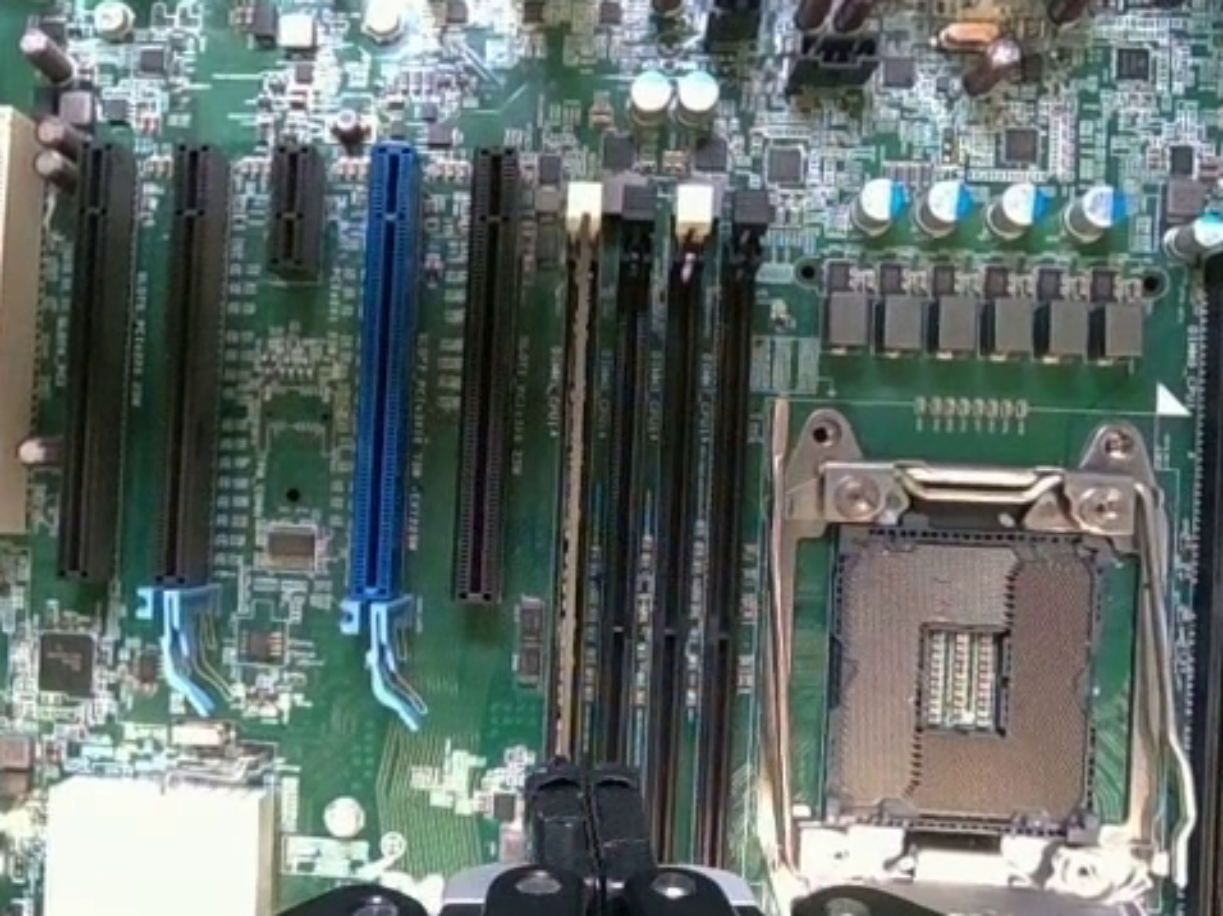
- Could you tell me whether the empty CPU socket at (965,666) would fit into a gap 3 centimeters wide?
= No.
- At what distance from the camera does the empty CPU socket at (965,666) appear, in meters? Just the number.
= 0.196
